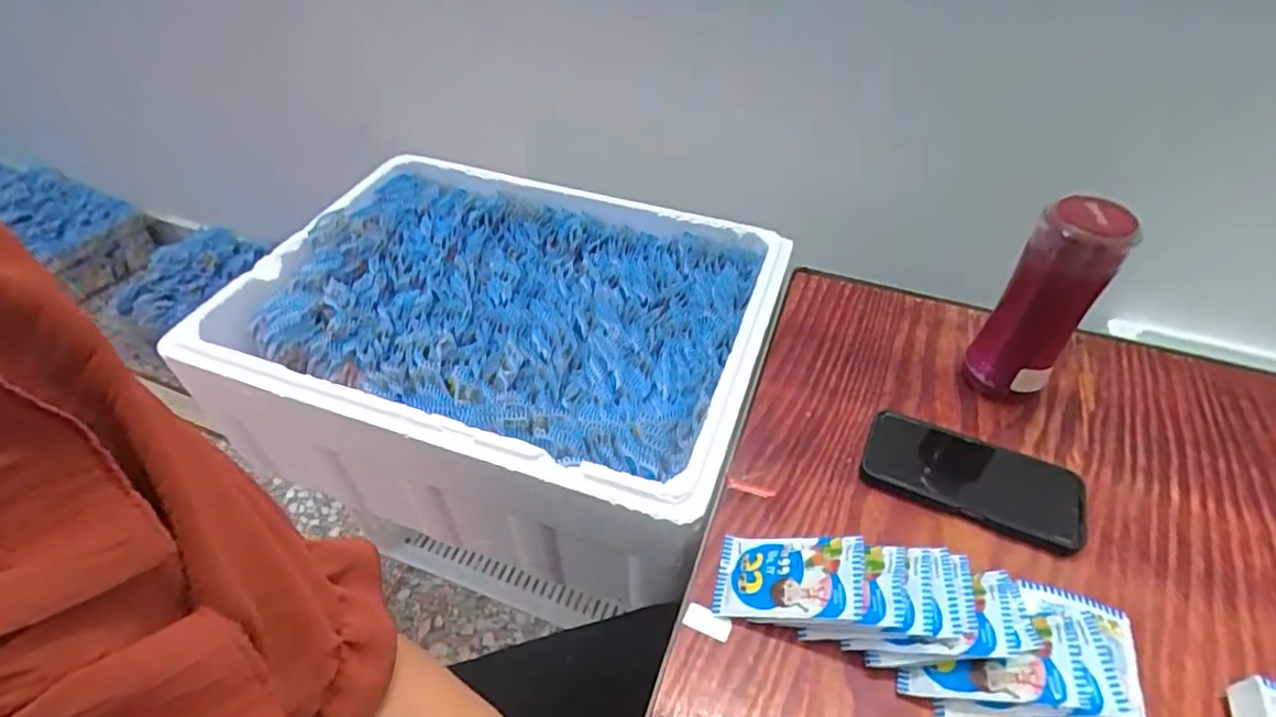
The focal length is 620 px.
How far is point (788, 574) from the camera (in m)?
0.436
